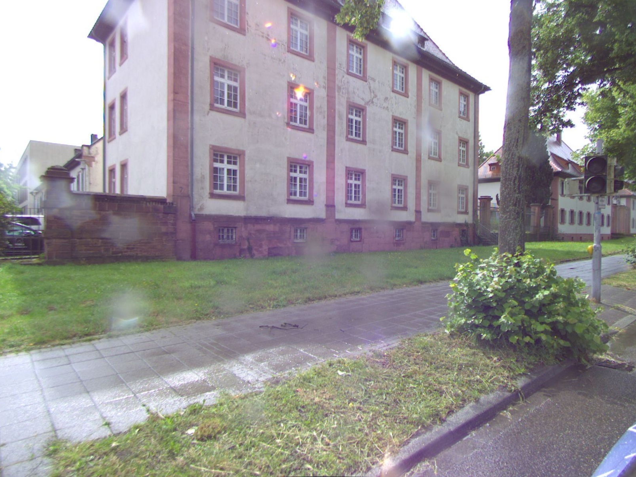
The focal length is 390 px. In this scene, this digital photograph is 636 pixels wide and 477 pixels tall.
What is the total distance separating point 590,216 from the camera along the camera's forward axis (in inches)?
1885

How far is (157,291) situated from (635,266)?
15.1m

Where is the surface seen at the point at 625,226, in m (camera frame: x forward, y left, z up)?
(61.51, -48.48, 1.78)

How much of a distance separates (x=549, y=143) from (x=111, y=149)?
3923cm

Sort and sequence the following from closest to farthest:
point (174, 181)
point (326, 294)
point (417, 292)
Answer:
point (326, 294) < point (417, 292) < point (174, 181)

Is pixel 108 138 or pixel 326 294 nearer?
pixel 326 294

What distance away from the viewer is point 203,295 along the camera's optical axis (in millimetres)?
7290

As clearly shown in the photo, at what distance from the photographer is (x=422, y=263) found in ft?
43.6

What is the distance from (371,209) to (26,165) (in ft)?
208

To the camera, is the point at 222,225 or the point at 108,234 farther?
the point at 222,225

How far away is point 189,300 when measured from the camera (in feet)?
22.8

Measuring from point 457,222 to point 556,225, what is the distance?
808 inches

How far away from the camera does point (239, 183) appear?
53.8 ft

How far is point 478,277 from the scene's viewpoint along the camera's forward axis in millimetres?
4947

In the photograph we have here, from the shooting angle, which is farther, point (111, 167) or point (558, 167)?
point (558, 167)

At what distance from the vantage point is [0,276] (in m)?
8.68

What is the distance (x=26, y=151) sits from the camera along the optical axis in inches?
2437

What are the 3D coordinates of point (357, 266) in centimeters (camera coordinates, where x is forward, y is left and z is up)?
(1151, -116, -79)

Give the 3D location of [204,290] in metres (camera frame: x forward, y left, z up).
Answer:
(7.76, 2.20, -0.98)

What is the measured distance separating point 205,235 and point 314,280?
7548mm

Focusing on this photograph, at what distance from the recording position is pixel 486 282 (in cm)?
488

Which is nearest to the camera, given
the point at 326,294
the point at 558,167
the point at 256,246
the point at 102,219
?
the point at 326,294

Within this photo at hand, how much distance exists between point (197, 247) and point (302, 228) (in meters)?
5.31
